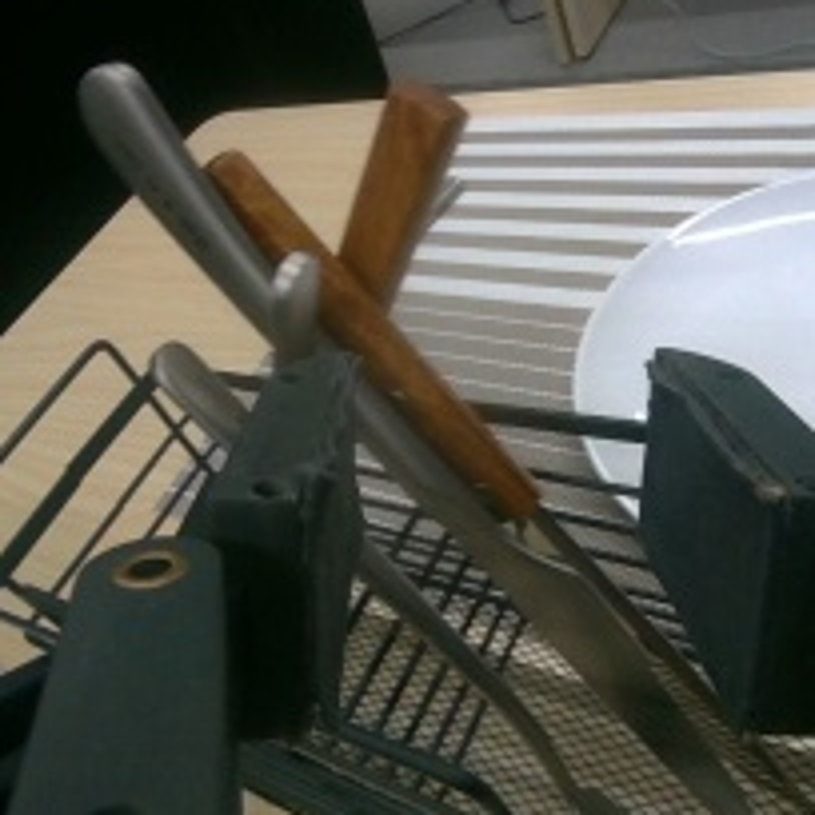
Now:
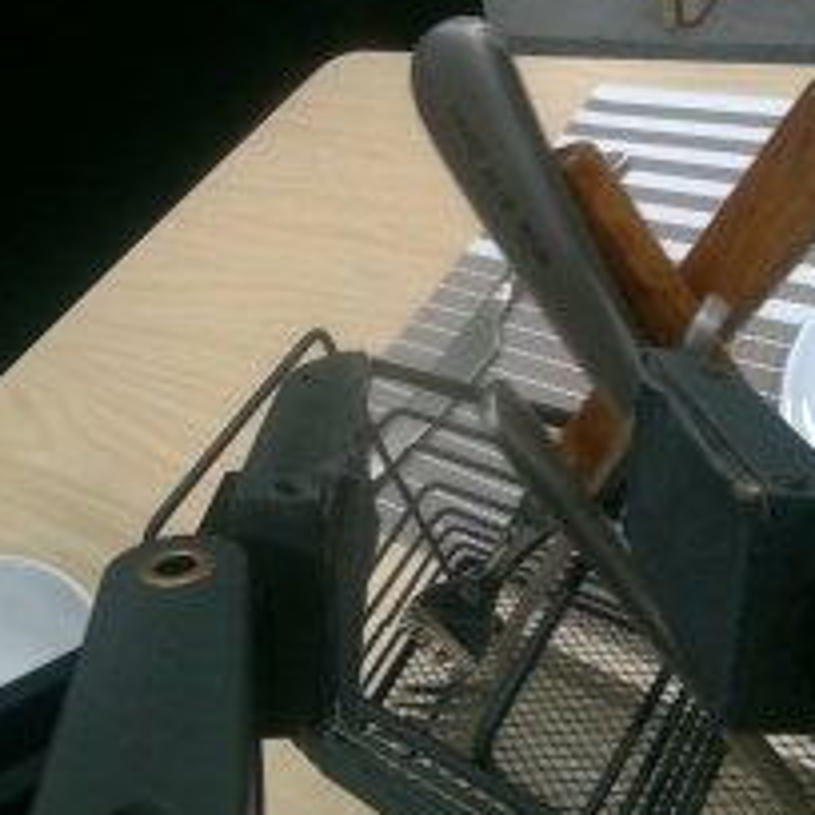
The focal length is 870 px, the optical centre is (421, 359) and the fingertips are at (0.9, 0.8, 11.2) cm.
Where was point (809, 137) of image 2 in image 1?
[394, 128]
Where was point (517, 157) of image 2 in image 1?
[167, 166]
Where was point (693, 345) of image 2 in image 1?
[274, 306]
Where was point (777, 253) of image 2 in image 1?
[394, 223]
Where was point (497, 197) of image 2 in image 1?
[160, 200]
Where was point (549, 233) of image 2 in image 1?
[203, 224]
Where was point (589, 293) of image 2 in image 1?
[242, 269]
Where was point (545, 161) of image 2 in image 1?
[188, 166]
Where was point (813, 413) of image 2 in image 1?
[598, 386]
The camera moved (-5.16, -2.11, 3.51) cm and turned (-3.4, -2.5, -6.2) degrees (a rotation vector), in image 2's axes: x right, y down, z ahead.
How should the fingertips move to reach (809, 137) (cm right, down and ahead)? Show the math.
Same point in image 1: (394, 128)
Lens distortion: small
With the camera's turn undone = (394, 128) rotated by (3.4, 2.5, 6.2) degrees = (460, 72)
Disparity in x = 460 − 809 = -349 px
Pixels from centre = 460 − 421 = 39 px
Depth = (focal length × move right − pixels from centre × move ahead) ÷ disparity = (870 × (-5.16) − 39 × 3.51) ÷ (-349) = (-4489.2 − 136.89) ÷ (-349) = -4626.09 ÷ (-349) = 13.3 cm
Right of the camera = (x − centre x) × depth ÷ focal length = (809 − 421) × 13.3 ÷ 870 = 5.9 cm
Down from the camera = (y − centre y) × depth ÷ focal length = (137 − 359) × 13.3 ÷ 870 = -3.4 cm
Offset = (right, down, depth) − fingertips = (5.9, -3.4, 13.3) − (0.9, 0.8, 11.2) = (5.0, -4.2, 2.1) cm
Between the fingers? no
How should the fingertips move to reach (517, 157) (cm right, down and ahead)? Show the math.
Same point in image 1: (167, 166)
Lens distortion: small
With the camera's turn undone = (167, 166) rotated by (3.4, 2.5, 6.2) degrees = (229, 89)
Disparity in x = 229 − 517 = -288 px
Pixels from centre = 229 − 421 = -192 px
Depth = (focal length × move right − pixels from centre × move ahead) ÷ disparity = (870 × (-5.16) − (-192) × 3.51) ÷ (-288) = (-4489.2 − (-673.92)) ÷ (-288) = -3815.28 ÷ (-288) = 13.2 cm
Right of the camera = (x − centre x) × depth ÷ focal length = (517 − 421) × 13.2 ÷ 870 = 1.5 cm
Down from the camera = (y − centre y) × depth ÷ focal length = (157 − 359) × 13.2 ÷ 870 = -3.1 cm
Offset = (right, down, depth) − fingertips = (1.5, -3.1, 13.2) − (0.9, 0.8, 11.2) = (0.6, -3.9, 2.0) cm
Between the fingers? no
